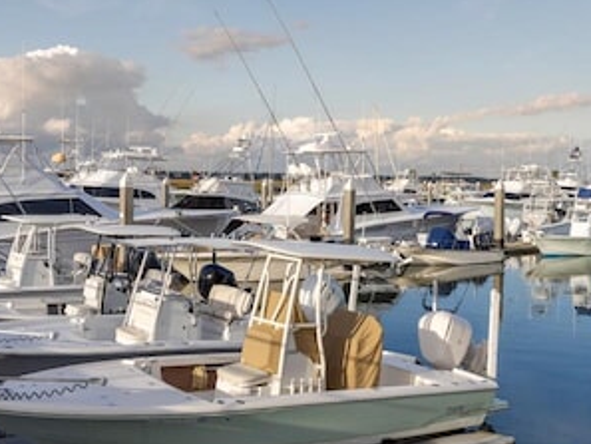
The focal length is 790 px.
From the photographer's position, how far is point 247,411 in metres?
8.62

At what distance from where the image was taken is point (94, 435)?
808 cm

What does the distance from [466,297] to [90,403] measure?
22.4 metres

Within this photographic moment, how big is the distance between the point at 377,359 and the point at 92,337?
16.7ft

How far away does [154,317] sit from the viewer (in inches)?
468

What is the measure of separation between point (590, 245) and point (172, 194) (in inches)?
823

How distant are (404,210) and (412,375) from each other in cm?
2853

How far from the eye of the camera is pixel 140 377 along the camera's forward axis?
947 centimetres

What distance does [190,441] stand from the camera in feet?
27.9

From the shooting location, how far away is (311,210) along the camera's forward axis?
34.5 metres

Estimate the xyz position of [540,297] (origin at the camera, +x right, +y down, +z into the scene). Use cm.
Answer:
(868, 271, 2894)

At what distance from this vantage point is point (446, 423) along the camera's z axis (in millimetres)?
10997

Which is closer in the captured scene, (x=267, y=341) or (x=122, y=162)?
(x=267, y=341)

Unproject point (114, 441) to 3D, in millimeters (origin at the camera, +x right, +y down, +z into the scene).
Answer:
(-1915, 2314, 8170)

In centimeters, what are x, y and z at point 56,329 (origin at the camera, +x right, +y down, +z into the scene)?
(-393, 177, 1264)

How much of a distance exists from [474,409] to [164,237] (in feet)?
18.5

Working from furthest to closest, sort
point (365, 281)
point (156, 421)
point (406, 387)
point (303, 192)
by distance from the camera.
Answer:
point (303, 192) → point (365, 281) → point (406, 387) → point (156, 421)

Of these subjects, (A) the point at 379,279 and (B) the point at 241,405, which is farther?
(A) the point at 379,279

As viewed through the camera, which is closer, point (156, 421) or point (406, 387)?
point (156, 421)

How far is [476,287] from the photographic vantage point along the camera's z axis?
31.7 metres

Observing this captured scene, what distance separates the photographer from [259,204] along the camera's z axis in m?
40.7

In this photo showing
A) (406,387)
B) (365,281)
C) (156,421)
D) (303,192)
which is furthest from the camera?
(303,192)

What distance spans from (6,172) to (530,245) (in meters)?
29.3
